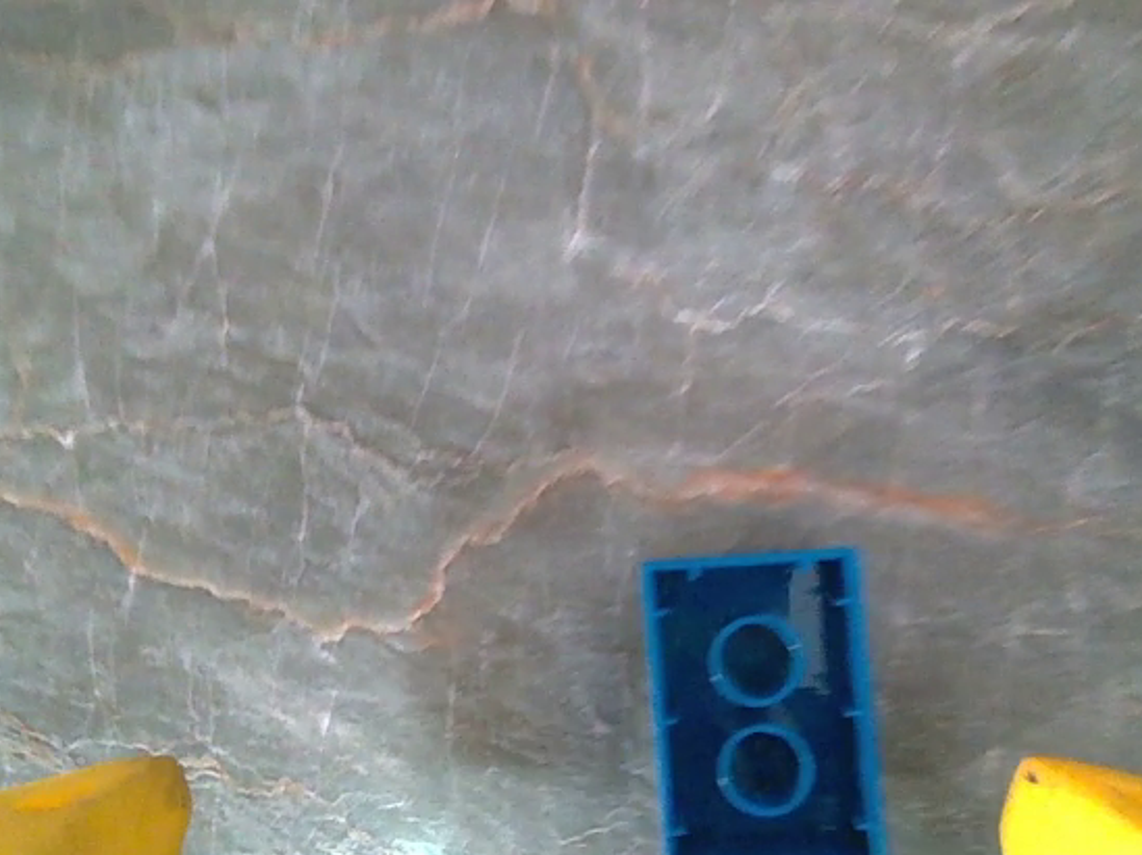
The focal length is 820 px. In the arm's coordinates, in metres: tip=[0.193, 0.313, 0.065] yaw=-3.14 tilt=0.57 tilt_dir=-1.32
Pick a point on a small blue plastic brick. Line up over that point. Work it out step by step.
Small blue plastic brick: at (756, 635)
Spot straight below the gripper: (642, 720)
Error right in the picture ≈ 0.019 m
Error up in the picture ≈ 0.016 m
Picture right, in the arm's axes = (cos(yaw), sin(yaw)) = (cos(-3.14), sin(-3.14)) = (-1.000, -0.002)
Picture up, in the arm's axes = (-sin(yaw), cos(yaw)) = (0.002, -1.000)
Move = error right * picture right + error up * picture up = 0.019 * (-1.000, -0.002) + 0.016 * (0.002, -1.000) = (-0.019, -0.016) m
Goal = tip + move = (0.193, 0.313) + (-0.019, -0.016) = (0.174, 0.297) m
Length of the move = sqrt((-0.019)^2 + (-0.016)^2) = 0.025 m
Already lined up (within 0.02 m)? 0.025 >= 0.02, so no
